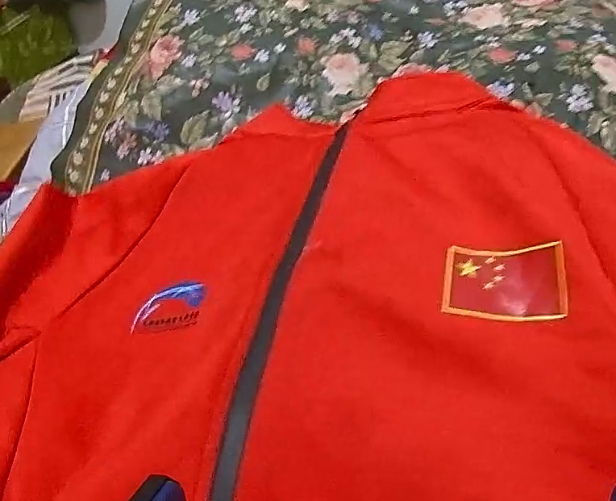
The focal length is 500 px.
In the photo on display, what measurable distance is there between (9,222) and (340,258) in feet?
1.318

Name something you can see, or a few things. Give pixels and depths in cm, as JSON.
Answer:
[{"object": "whole red jacket", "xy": [411, 374], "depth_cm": 20.7}, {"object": "bed", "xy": [411, 20], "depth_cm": 51.8}]

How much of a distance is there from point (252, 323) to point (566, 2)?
50.9 centimetres

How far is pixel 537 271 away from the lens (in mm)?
220

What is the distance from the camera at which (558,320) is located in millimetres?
202

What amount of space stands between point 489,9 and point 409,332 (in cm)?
45.5

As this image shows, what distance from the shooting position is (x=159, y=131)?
48.1 cm

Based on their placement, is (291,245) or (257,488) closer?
(257,488)

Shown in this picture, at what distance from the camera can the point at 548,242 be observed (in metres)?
0.227

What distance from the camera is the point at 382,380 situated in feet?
0.686

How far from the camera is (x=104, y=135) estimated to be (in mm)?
481

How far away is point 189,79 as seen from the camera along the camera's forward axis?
48.2 cm

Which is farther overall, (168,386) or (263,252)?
(263,252)

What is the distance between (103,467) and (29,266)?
0.204m

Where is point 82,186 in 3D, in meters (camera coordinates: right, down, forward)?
(-0.235, -0.074, 0.480)

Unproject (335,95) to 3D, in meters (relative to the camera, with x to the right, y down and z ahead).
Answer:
(0.023, -0.155, 0.480)

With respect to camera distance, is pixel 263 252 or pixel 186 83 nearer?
pixel 263 252

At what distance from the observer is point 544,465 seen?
6.61 inches
